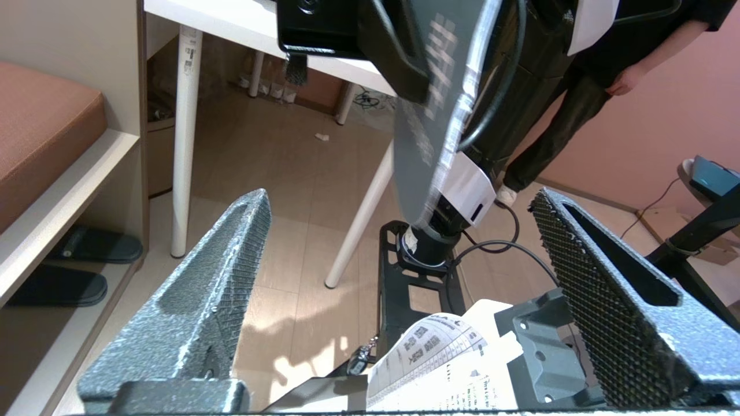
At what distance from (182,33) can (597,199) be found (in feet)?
8.577

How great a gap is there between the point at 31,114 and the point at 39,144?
0.072 meters

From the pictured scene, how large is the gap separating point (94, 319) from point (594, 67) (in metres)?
1.948

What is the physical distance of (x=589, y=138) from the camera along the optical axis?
7.172 ft

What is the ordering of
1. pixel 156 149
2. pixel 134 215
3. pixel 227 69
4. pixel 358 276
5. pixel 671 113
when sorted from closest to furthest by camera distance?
1. pixel 134 215
2. pixel 156 149
3. pixel 358 276
4. pixel 227 69
5. pixel 671 113

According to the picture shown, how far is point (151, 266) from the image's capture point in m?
1.067

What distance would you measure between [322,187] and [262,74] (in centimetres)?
73.0

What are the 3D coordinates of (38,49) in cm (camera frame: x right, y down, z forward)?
(-59.7, -29.2, 67.3)

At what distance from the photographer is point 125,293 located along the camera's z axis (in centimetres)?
98.5

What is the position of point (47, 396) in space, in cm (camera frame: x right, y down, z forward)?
(-62.5, 35.7, 72.3)

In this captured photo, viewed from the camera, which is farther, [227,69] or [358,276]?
[227,69]

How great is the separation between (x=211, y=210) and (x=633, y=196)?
2.615 meters

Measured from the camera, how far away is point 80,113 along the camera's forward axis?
0.664 m

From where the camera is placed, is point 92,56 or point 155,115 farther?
point 155,115

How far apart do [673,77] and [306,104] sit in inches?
75.44

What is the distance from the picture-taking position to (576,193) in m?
2.449

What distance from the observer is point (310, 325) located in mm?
1122

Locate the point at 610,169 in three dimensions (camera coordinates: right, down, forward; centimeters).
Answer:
(150.5, -26.8, 233.8)

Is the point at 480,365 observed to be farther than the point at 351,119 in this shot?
No

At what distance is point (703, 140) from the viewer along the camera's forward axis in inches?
86.15

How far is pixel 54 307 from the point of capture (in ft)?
2.716

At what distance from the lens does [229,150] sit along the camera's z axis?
1525 mm

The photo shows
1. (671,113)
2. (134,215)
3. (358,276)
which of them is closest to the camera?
(134,215)
